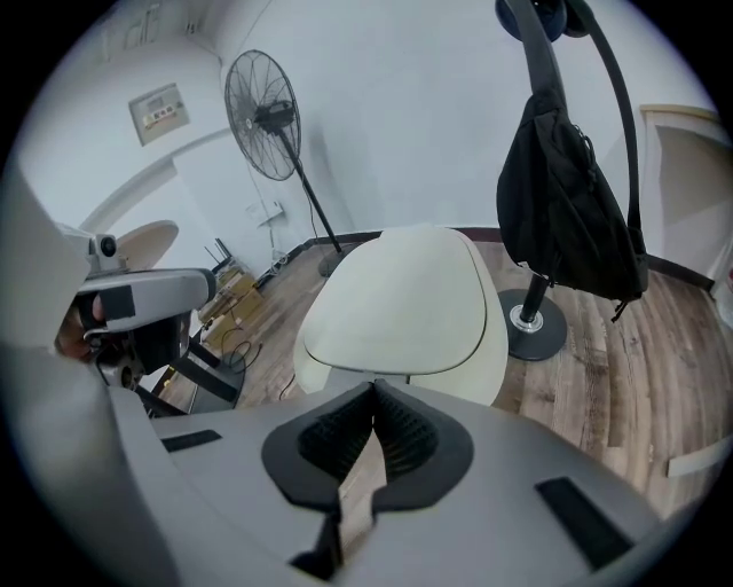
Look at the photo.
<question>What's the camera's distance to the spot at (238, 240)?</question>
<answer>1.37 m.</answer>
<question>What's the camera's distance to the spot at (296, 251)?</question>
<answer>1.85 m.</answer>
<question>What's the camera's distance to the spot at (346, 244)?</question>
<answer>1.51 m.</answer>
<question>What's the camera's distance to the spot at (294, 167)?</question>
<answer>0.85 m.</answer>
<question>What's the camera's distance to the spot at (284, 154)?</question>
<answer>0.81 m.</answer>
<question>What's the camera's distance to the spot at (275, 296)?</question>
<answer>1.31 m.</answer>
<question>The spot at (344, 174): less than 2 m from camera? (Y/N)</question>
<answer>Y.</answer>
